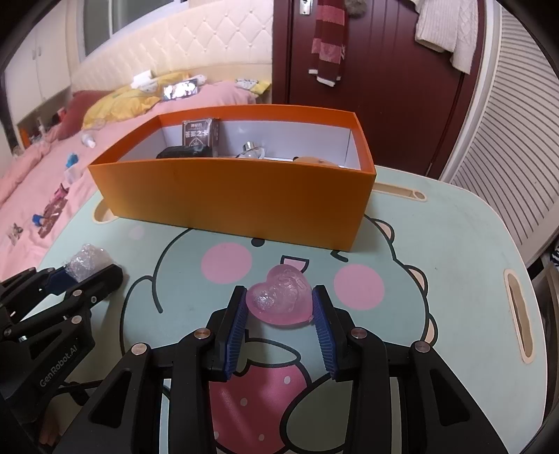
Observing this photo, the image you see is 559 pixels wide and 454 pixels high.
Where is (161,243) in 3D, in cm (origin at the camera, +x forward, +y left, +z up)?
(16.0, 9.7, -0.5)

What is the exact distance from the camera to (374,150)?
0.808 metres

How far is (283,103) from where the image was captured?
769mm

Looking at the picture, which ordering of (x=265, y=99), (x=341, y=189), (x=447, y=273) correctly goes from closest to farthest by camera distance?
(x=341, y=189), (x=447, y=273), (x=265, y=99)

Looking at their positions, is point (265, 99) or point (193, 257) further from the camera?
point (265, 99)

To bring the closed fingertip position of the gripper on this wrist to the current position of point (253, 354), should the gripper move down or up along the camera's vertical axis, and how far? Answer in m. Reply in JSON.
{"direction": "down", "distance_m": 0.029}

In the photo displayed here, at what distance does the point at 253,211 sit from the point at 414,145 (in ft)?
2.939

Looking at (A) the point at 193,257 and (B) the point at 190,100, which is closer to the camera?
(A) the point at 193,257

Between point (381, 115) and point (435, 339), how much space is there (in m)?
0.849

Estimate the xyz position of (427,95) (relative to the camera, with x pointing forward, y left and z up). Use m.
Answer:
(0.533, -0.562, 0.539)

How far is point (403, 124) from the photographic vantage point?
0.669 metres

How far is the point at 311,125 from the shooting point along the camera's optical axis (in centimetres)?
20.6

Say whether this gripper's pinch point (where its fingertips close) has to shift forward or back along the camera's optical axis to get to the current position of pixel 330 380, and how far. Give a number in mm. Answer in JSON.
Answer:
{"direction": "back", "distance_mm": 33}

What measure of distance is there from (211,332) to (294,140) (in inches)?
8.22

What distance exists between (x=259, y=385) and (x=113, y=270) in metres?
0.125

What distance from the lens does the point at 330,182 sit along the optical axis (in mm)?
114

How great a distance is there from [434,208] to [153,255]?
29.0 centimetres

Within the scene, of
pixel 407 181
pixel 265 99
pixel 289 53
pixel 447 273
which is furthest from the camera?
pixel 265 99

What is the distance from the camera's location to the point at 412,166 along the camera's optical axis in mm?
784

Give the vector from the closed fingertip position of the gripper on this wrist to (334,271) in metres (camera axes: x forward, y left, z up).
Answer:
(0.017, -0.037, 0.013)

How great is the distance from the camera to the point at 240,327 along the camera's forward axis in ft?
0.316

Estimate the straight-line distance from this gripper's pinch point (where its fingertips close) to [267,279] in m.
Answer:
0.014

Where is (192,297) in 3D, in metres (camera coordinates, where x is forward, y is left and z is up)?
(0.129, 0.057, -0.039)

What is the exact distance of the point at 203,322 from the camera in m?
0.118

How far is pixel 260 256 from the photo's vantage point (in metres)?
0.153

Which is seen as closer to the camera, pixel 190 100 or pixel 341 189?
pixel 341 189

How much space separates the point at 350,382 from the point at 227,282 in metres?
0.099
